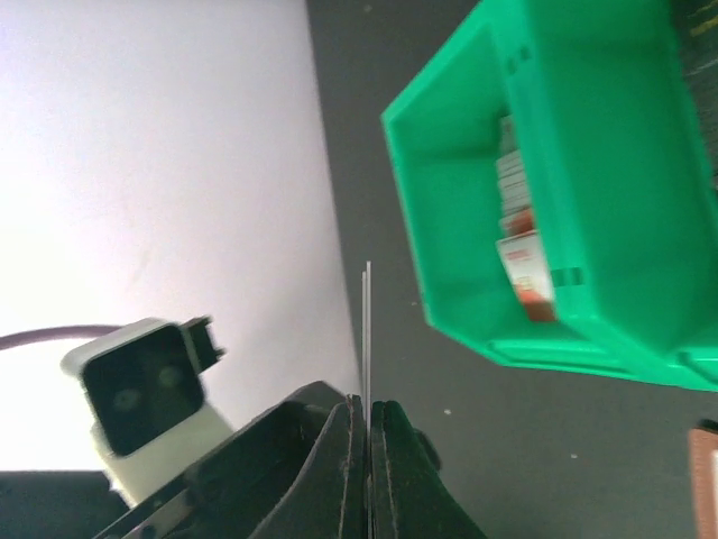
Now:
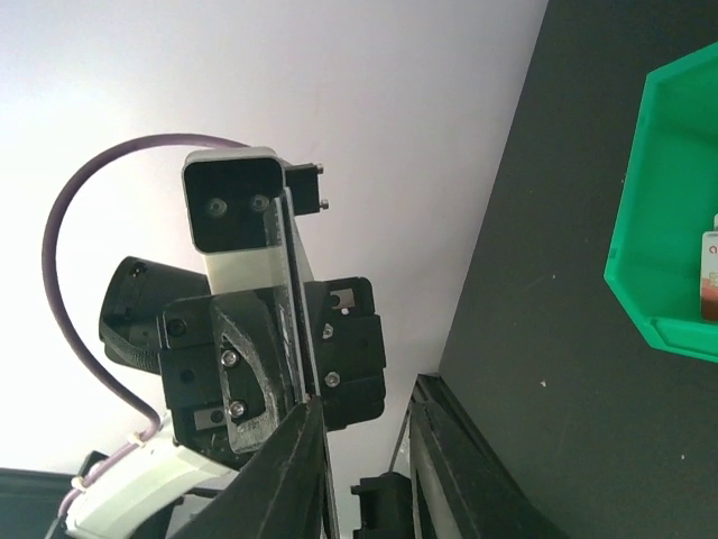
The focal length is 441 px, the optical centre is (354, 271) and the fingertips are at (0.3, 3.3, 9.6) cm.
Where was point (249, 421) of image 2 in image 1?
out of view
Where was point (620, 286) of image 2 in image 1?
[445, 326]
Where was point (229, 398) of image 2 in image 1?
out of view
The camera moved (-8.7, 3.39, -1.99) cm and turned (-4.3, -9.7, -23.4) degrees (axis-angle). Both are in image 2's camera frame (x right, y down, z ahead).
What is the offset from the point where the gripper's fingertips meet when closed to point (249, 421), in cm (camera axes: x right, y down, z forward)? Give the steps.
In image 1: out of view, so can't triangulate
Estimated depth: about 17.5 cm
Right of the camera = (x - centre x) * depth / focal length = (249 - 354) * 17.5 / 441 = -4.2 cm
Down from the camera = (y - centre y) * depth / focal length = (421 - 271) * 17.5 / 441 = 6.0 cm
Offset = (right, down, depth) - fingertips = (-4.2, 6.0, 17.5) - (0.3, 3.3, 9.6) = (-4.5, 2.7, 7.9) cm
Is that point where the fingertips would close? no
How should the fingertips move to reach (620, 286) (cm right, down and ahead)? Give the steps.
In image 1: (445, 326)
Lens distortion: small
With the camera's turn undone = (445, 326) rotated by (4.3, 9.7, 23.4) degrees = (499, 343)
Shift in x = 499 - 620 = -121 px
Pixels from centre = 499 - 354 = 145 px
Depth = (focal length * move right - pixels from centre * move ahead) / shift = (441 * (-8.7) - 145 * (-1.99)) / (-121) = (-3836.7 - (-288.55)) / (-121) = -3548.15 / (-121) = 29.3 cm
Right of the camera: about 17.9 cm
Down from the camera: about 1.1 cm
Offset = (right, down, depth) - fingertips = (17.9, 1.1, 29.3) - (0.3, 3.3, 9.6) = (17.6, -2.2, 19.7) cm
Is that point where the fingertips would close? no
